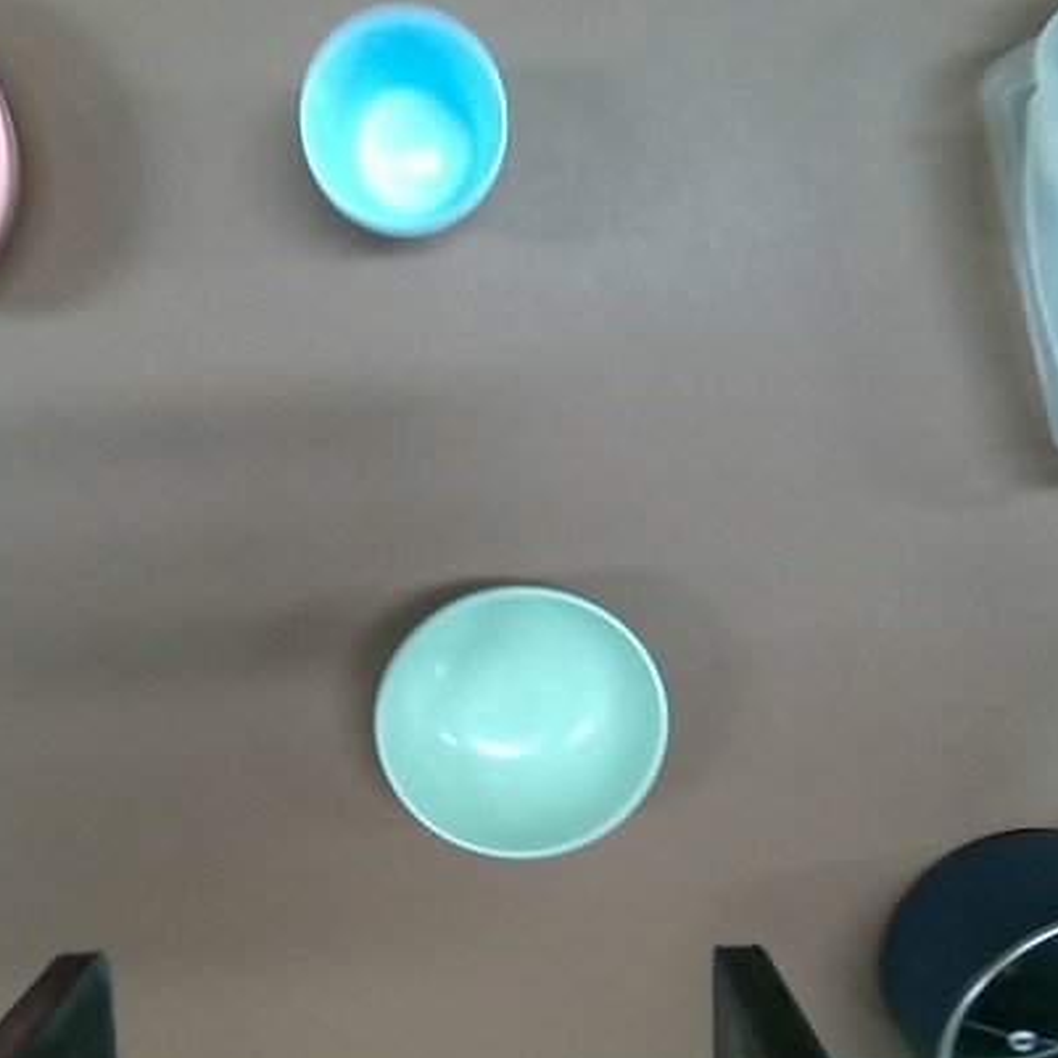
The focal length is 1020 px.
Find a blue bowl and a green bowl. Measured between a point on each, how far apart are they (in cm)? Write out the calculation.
Blue bowl: pixel (404, 98), depth ≈ 44.1 cm
Green bowl: pixel (521, 724), depth ≈ 52.2 cm
Gap in the image plane ≈ 28.7 cm
Depth gap = 52.2 − 44.1 = 8.1 cm
Distance = √(gap in the image plane² + depth gap²) = √(28.7² + 8.1²) = 29.8 cm
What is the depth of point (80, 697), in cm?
51.9
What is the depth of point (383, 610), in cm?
51.1
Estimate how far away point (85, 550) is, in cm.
49.7
